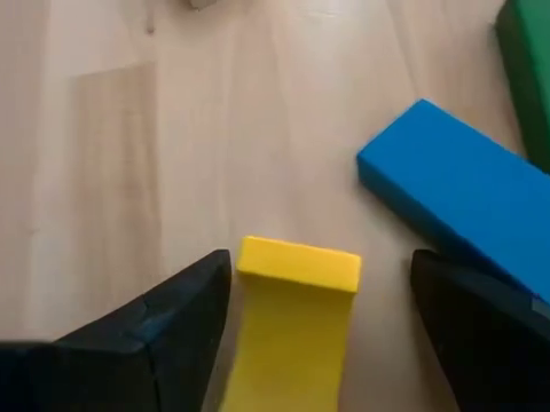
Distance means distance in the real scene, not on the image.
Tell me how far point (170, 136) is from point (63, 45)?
6.7cm

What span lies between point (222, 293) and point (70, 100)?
4.13 inches

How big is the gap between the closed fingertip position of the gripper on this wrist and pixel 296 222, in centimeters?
1.9

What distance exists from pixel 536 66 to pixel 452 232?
64 mm

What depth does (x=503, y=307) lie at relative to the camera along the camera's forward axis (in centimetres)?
7.0

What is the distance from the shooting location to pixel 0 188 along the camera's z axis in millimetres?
139

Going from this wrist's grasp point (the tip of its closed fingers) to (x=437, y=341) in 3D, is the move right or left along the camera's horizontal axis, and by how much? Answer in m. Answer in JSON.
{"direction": "right", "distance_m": 0.029}

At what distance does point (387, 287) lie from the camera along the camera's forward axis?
0.363ft

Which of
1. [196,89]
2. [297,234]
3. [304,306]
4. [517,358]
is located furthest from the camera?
[196,89]

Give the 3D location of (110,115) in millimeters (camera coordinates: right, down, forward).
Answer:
(-62, -34, 142)

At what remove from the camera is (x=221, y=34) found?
0.147 metres

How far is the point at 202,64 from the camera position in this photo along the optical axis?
14.4cm

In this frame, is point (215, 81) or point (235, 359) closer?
point (235, 359)

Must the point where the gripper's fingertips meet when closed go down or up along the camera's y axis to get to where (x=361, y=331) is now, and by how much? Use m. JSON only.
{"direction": "down", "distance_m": 0.018}

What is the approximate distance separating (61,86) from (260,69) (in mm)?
80

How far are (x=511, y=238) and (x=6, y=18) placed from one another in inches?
8.27

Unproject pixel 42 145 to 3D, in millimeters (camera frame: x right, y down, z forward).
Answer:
(-87, -23, 142)

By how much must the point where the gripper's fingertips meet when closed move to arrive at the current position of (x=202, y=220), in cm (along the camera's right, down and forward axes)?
(-3.8, -1.4, 1.6)

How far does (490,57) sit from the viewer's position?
0.129m

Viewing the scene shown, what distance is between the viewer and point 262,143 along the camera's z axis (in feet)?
0.428

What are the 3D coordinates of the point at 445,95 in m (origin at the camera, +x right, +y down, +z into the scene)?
(0.059, -0.038, 0.127)

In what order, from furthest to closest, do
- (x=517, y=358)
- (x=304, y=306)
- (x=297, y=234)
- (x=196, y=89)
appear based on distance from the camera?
(x=196, y=89) > (x=297, y=234) > (x=304, y=306) > (x=517, y=358)

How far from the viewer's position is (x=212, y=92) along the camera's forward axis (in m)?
0.140

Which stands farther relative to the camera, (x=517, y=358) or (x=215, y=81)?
(x=215, y=81)

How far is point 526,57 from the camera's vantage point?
11.6 cm

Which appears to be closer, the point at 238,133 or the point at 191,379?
the point at 191,379

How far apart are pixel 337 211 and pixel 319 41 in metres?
0.067
